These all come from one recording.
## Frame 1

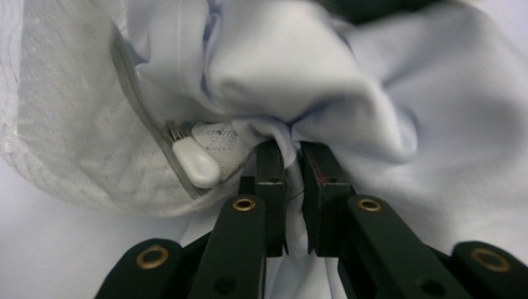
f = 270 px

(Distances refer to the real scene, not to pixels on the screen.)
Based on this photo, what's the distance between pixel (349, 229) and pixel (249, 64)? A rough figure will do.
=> Looks like 6 centimeters.
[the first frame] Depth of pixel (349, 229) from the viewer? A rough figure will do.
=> Around 7 centimeters.
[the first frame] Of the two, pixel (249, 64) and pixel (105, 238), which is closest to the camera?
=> pixel (249, 64)
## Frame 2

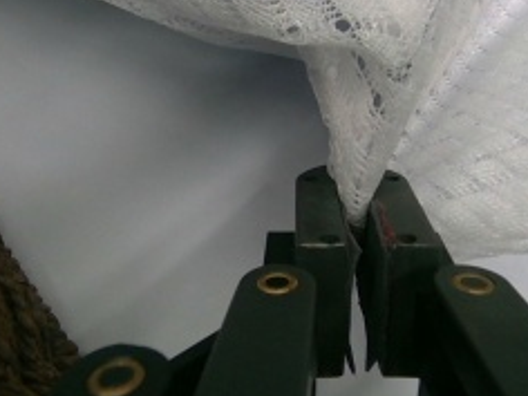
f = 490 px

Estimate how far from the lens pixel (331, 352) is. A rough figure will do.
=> I'd estimate 7 centimeters.
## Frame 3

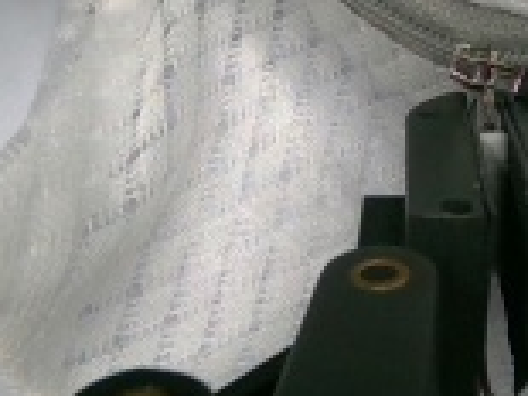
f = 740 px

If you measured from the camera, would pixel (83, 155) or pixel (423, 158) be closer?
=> Pixel (423, 158), by the look of it.
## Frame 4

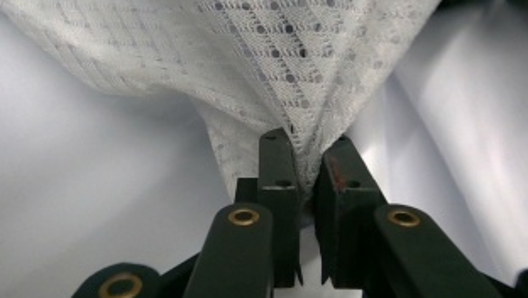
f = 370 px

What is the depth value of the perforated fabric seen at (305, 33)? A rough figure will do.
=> It's roughly 9 centimeters from the lens.
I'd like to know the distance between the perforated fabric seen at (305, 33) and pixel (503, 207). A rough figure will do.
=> Around 15 centimeters.
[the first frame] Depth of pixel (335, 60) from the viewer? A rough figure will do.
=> Around 8 centimeters.
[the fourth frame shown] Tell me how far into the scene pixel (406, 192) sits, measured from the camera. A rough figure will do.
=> The depth is 17 centimeters.
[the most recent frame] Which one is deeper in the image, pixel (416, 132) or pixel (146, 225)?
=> Pixel (416, 132) is the farther one.
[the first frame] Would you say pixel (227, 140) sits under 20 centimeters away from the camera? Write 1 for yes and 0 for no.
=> 1
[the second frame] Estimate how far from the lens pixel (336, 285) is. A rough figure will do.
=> Close to 7 centimeters.
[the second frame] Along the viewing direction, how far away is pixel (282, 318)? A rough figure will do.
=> 6 centimeters, roughly.
